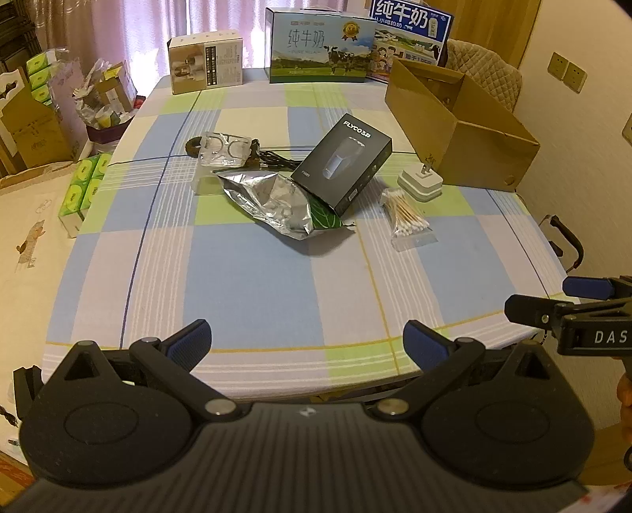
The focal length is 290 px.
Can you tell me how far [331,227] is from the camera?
36.8cm

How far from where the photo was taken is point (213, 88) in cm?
64.8

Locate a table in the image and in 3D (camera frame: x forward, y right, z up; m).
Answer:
(245, 284), at (0.333, -0.071, -0.038)

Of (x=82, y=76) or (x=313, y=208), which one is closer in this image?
(x=313, y=208)

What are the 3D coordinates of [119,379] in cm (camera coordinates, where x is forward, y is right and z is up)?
(6.3, -5.1, -3.5)

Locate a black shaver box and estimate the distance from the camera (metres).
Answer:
[342, 166], 0.374 metres

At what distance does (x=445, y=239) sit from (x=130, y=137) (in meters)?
0.625

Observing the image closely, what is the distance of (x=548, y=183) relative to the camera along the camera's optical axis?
79.7cm

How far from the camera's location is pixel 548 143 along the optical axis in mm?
754

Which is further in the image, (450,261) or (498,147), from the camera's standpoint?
(498,147)

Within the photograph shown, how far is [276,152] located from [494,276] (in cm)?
41.2

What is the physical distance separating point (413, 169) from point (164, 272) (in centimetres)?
40.6

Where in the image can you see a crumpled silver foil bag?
(273, 205)

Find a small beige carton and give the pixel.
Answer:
(205, 63)

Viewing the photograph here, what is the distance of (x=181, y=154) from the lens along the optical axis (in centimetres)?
47.8

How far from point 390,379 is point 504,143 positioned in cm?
43.2

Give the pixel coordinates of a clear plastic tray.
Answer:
(222, 148)

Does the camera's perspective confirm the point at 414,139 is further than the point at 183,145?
Yes

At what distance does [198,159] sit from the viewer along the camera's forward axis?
414 millimetres

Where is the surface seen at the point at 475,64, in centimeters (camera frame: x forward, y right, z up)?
(73.9, 57.8, 64.3)

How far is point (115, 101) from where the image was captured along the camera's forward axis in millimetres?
902

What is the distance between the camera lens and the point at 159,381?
68 millimetres
